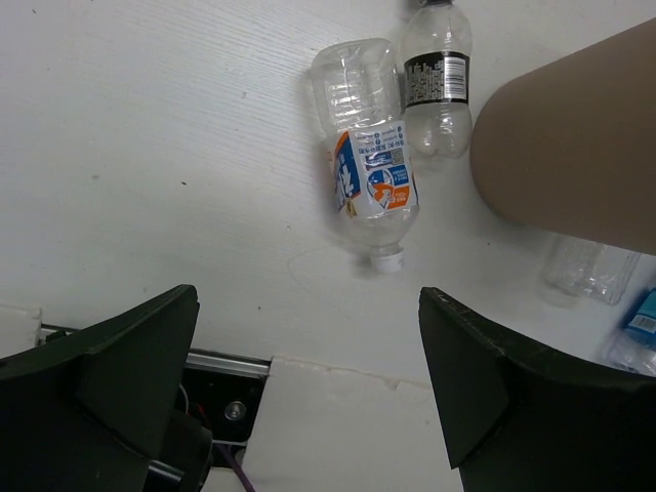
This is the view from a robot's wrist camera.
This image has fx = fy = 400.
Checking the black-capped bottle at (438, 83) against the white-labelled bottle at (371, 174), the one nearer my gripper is the white-labelled bottle.
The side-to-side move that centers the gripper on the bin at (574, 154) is seven inches right.
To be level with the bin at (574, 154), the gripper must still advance six inches.
